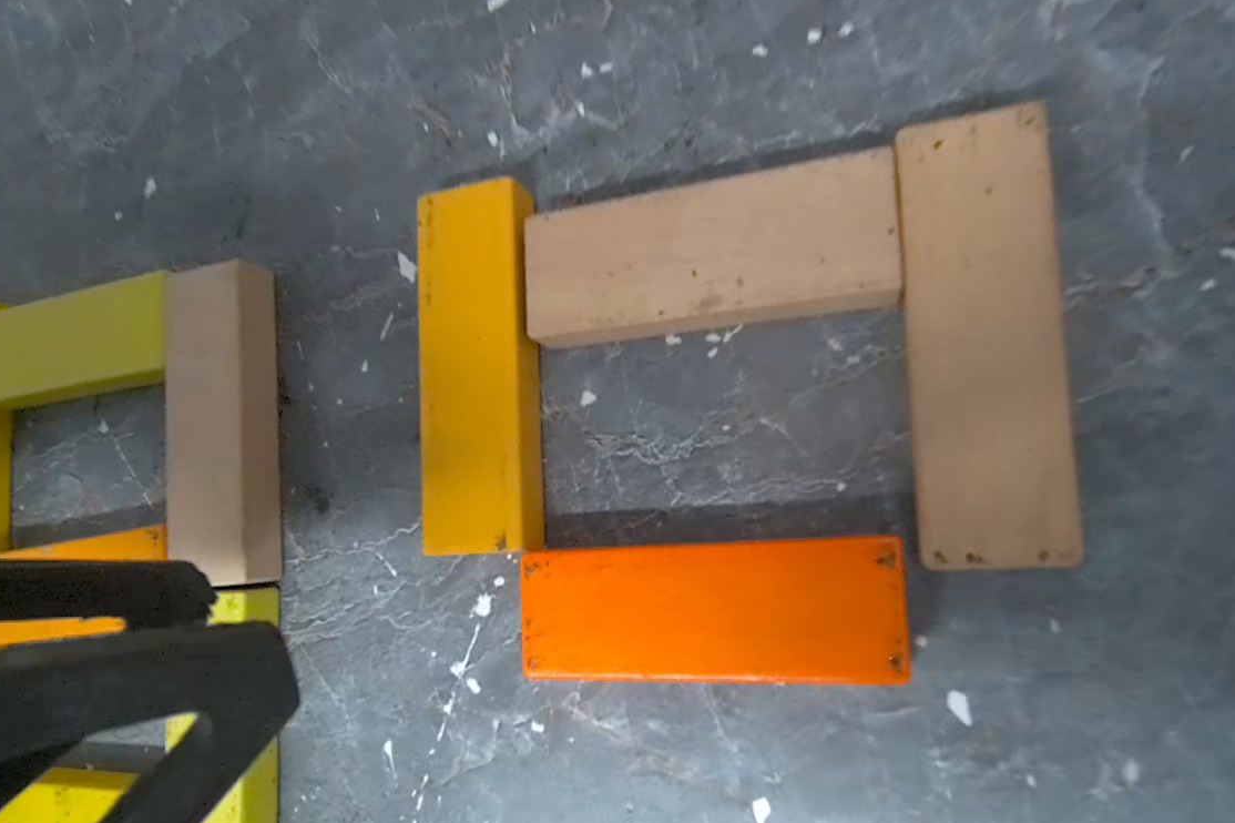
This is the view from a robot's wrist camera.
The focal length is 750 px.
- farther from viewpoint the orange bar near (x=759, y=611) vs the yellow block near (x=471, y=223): yellow block
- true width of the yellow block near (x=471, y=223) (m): 0.03
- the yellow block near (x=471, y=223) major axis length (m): 0.09
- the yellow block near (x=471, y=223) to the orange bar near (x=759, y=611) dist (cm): 12
